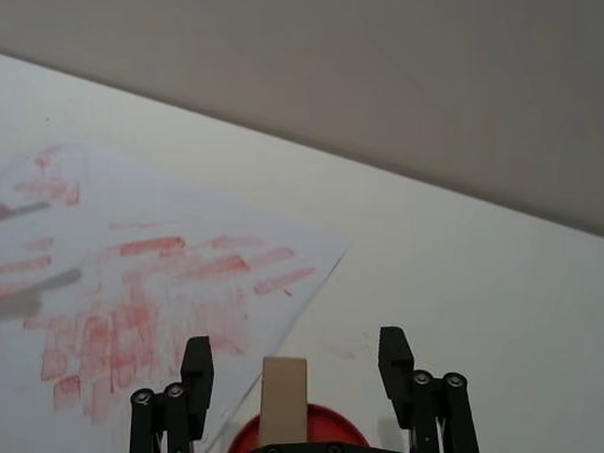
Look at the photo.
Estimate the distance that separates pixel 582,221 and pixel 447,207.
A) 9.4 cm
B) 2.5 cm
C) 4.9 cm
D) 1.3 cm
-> A)
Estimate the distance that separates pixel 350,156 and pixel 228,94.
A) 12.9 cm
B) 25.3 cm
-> A)
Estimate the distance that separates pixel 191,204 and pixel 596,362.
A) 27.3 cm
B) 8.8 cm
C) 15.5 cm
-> A)
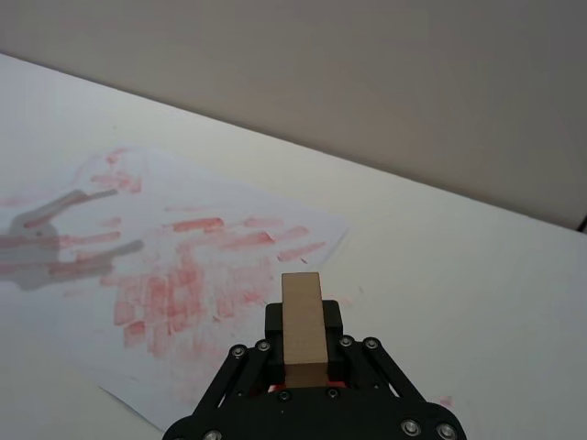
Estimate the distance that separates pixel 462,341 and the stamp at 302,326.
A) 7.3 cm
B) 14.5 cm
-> B)
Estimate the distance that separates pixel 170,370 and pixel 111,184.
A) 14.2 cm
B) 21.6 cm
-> B)
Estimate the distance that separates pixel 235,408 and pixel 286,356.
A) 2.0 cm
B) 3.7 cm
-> B)
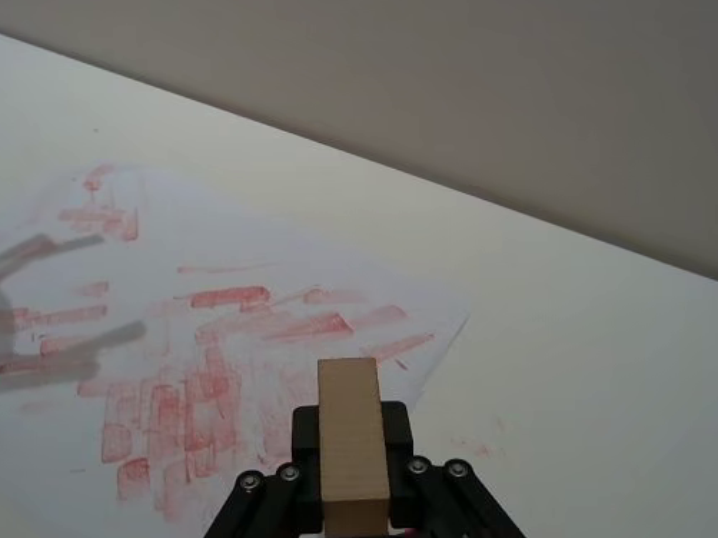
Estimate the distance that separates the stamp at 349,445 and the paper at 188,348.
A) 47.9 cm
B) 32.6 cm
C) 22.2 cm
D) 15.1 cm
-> D)
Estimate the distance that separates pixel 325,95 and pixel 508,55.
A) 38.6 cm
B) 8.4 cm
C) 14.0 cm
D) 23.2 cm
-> C)
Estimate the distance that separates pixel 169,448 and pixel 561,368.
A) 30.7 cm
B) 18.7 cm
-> B)
